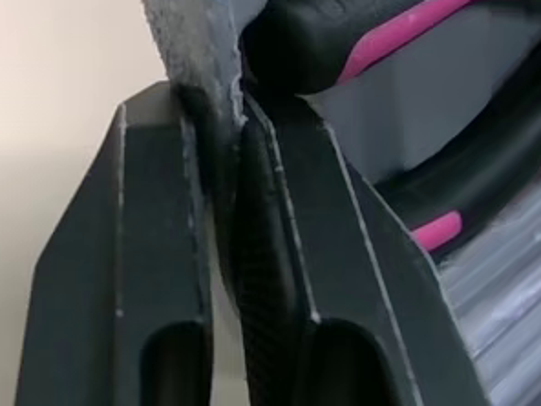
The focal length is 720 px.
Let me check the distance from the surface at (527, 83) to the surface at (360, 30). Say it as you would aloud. Fifty-one millimetres
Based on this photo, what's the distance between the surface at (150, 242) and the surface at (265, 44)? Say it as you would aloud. Thirty-two millimetres
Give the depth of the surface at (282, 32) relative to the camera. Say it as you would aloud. Eighty-three millimetres
